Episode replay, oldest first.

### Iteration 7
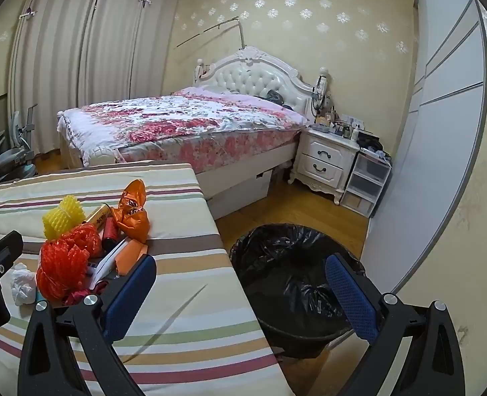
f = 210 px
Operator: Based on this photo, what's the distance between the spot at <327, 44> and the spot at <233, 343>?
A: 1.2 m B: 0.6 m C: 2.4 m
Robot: C

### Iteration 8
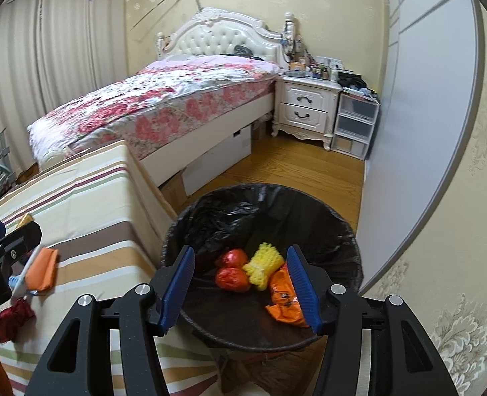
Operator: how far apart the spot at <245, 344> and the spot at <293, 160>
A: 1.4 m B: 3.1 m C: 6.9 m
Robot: A
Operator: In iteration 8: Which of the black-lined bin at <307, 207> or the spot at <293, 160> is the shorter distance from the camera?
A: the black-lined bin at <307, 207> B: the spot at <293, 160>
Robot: A
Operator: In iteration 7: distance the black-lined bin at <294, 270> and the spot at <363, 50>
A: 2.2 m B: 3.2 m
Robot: A

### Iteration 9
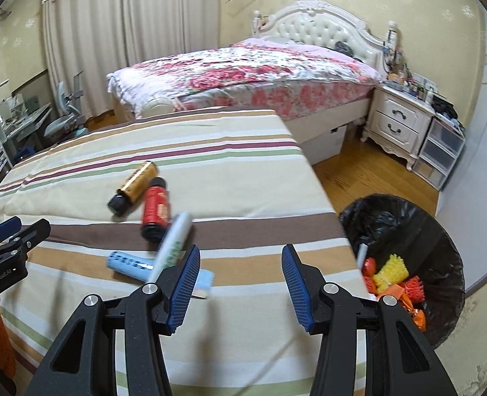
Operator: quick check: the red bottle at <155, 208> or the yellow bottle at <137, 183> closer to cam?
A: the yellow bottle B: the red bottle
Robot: B
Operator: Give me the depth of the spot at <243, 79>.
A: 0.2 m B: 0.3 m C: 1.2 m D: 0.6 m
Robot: D

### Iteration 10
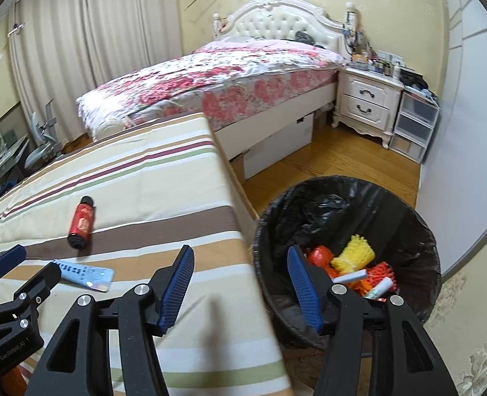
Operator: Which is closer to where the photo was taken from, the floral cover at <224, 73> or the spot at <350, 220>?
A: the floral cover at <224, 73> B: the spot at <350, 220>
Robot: B
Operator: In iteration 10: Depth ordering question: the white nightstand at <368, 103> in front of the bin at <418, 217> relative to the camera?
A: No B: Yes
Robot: A

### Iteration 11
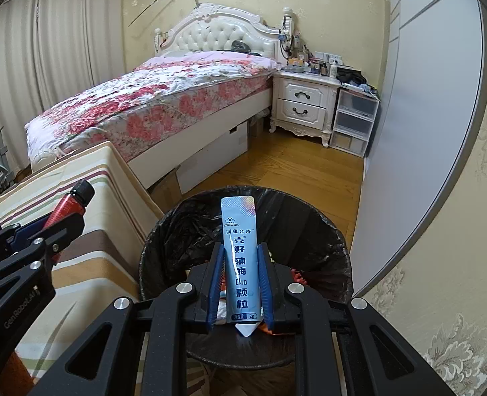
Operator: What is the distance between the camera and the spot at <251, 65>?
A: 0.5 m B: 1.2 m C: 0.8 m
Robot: B

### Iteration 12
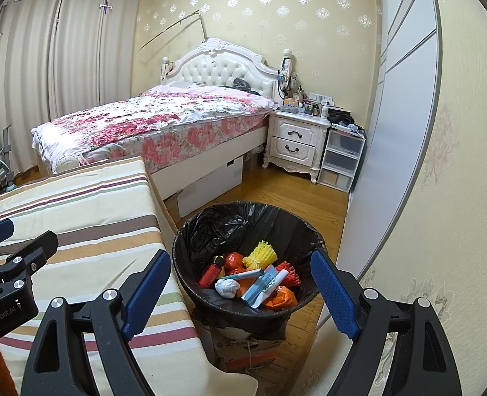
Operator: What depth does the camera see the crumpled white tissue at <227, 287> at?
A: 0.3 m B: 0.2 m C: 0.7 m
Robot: A
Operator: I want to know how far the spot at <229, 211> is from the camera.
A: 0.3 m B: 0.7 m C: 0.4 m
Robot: C
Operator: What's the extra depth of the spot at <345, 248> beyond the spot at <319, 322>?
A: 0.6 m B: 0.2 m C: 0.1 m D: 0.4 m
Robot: B
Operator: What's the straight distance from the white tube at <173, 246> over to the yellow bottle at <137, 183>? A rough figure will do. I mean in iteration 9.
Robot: 0.1 m
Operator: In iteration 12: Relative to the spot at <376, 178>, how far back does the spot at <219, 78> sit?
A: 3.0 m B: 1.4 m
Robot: B
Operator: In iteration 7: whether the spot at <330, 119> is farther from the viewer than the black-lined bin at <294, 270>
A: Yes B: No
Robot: A
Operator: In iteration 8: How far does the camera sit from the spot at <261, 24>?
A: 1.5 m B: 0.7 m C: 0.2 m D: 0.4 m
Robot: A
